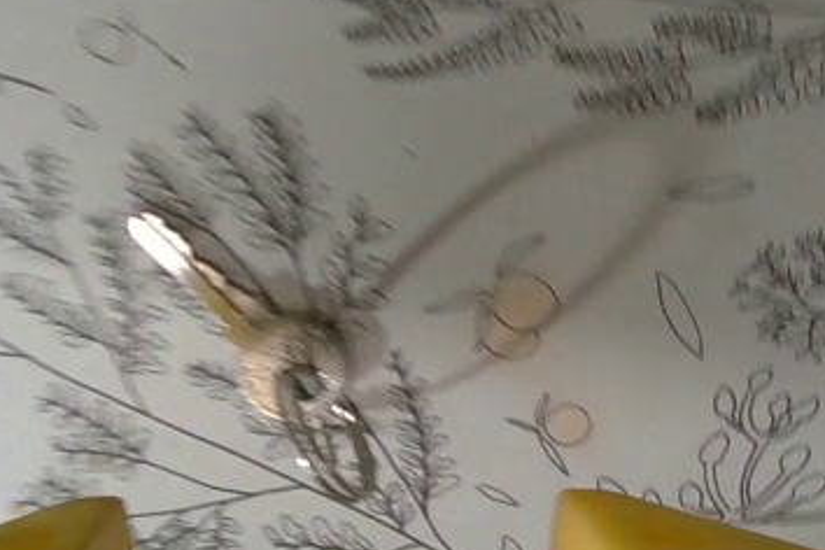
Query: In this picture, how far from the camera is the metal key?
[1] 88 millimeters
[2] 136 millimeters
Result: [2]
